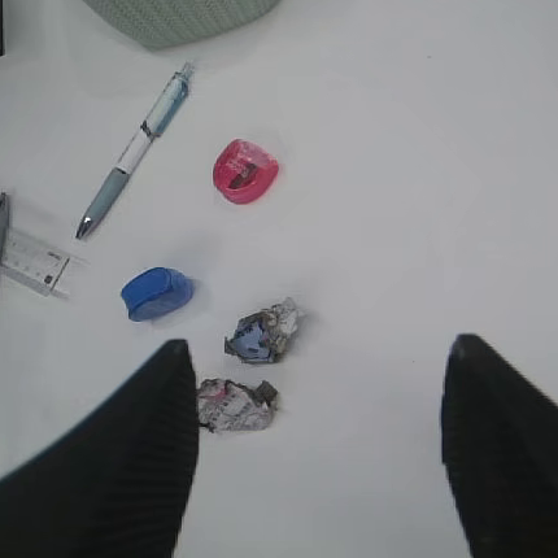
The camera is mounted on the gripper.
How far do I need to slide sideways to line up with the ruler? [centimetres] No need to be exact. 19 cm to the left
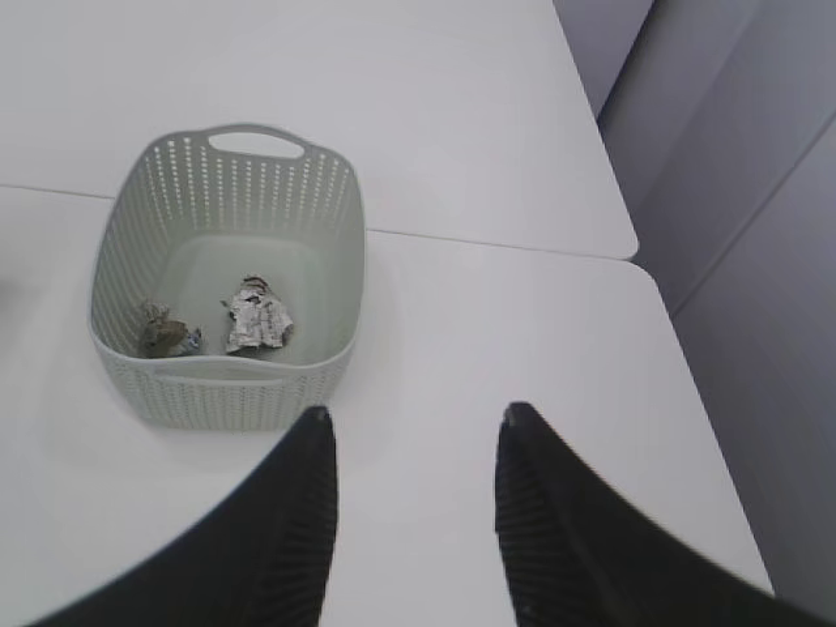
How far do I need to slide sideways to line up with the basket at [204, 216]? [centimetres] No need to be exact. 16 cm to the left
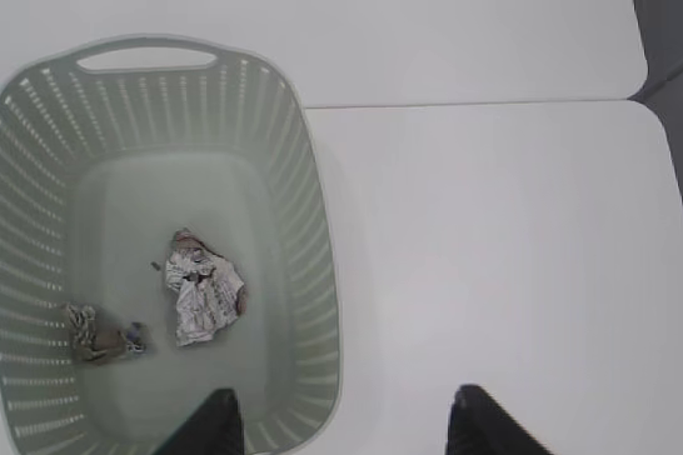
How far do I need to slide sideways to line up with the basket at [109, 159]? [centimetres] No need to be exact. 14 cm to the left
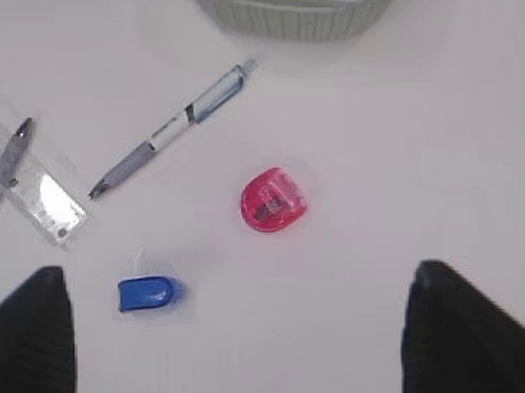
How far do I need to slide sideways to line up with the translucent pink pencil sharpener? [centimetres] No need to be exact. 3 cm to the right
